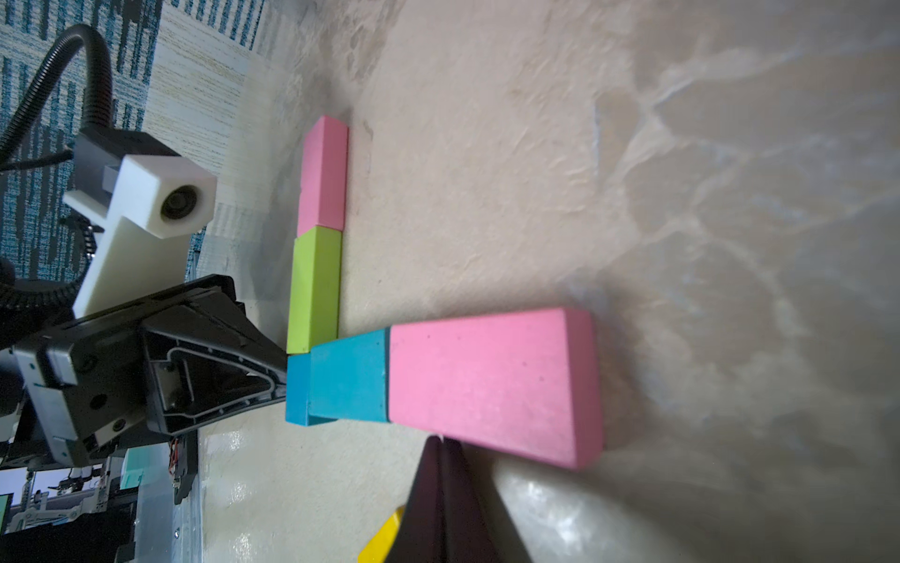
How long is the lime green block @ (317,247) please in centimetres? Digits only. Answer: 5.7
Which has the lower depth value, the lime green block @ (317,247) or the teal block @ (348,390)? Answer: teal block
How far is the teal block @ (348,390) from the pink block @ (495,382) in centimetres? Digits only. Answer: 6.9
